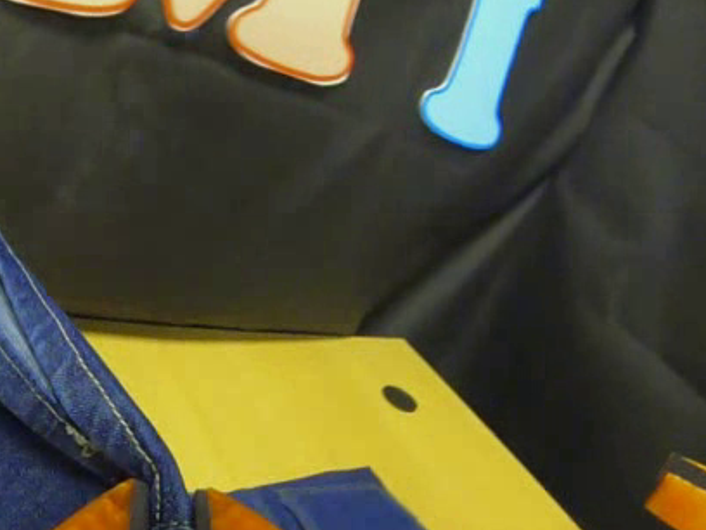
[request] Farther one, the surface at (x=386, y=78) or the surface at (x=272, y=471)?
[reply] the surface at (x=386, y=78)
[request] Kindly provide the distance between the surface at (x=225, y=108) and the surface at (x=570, y=260).
[reply] 72.5 centimeters
[request] Which sits closer to the camera, the surface at (x=286, y=471) or the surface at (x=570, y=260), in this frame?
[reply] the surface at (x=286, y=471)
